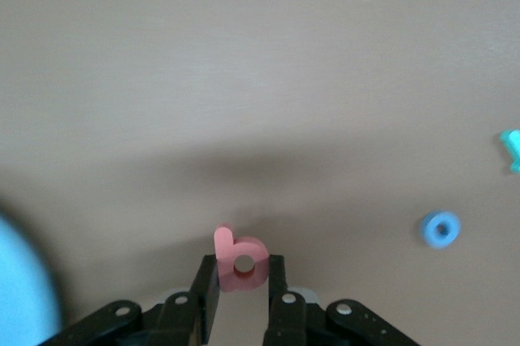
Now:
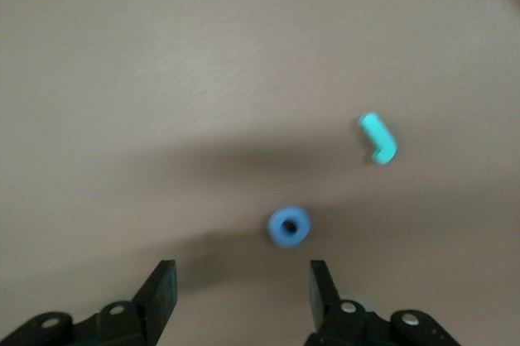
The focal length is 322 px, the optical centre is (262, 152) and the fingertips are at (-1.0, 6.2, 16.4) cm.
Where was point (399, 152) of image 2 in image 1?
out of view
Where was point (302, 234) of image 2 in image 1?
[452, 237]
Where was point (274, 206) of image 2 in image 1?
[426, 210]
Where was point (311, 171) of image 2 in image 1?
[459, 180]
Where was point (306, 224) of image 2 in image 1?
[456, 228]
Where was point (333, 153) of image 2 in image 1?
[477, 164]
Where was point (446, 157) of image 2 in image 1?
out of view
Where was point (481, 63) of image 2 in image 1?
out of view
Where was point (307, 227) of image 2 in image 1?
[457, 230]
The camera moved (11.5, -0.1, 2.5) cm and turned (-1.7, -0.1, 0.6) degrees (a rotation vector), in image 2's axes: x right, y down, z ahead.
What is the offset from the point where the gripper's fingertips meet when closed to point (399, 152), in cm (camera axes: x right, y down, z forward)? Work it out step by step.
Match in image 1: out of view, so can't triangulate
Depth by eye ≈ 21.7 cm
Right of the camera = (x − centre x) × depth ÷ focal length = (399 − 262) × 21.7 ÷ 322 = 9.2 cm
Down from the camera = (y − centre y) × depth ÷ focal length = (152 − 152) × 21.7 ÷ 322 = 0.0 cm
Offset = (right, down, depth) − fingertips = (9.2, 0.0, 21.7) − (-1.0, 6.2, 16.4) = (10.2, -6.2, 5.3) cm
Would closing now pinch that exact spot? no
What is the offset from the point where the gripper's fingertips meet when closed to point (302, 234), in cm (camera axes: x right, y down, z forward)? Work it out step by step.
Match in image 1: (452, 237)
Lens distortion: small
Without the rotation = (452, 237) rotated by (1.7, 0.1, -0.6) degrees = (452, 225)
Shift in x = 452 − 302 = 150 px
Pixels from centre = 452 − 262 = 190 px
Depth = (focal length × move right − pixels from centre × move ahead) ÷ shift = (322 × 11.5 − 190 × 2.5) ÷ 150 = (3703 − 475) ÷ 150 = 3228 ÷ 150 = 21.5 cm
Right of the camera = (x − centre x) × depth ÷ focal length = (302 − 262) × 21.5 ÷ 322 = 2.7 cm
Down from the camera = (y − centre y) × depth ÷ focal length = (234 − 152) × 21.5 ÷ 322 = 5.5 cm
Offset = (right, down, depth) − fingertips = (2.7, 5.5, 21.5) − (-1.0, 6.2, 16.4) = (3.7, -0.7, 5.1) cm
Would closing now pinch that exact spot? no
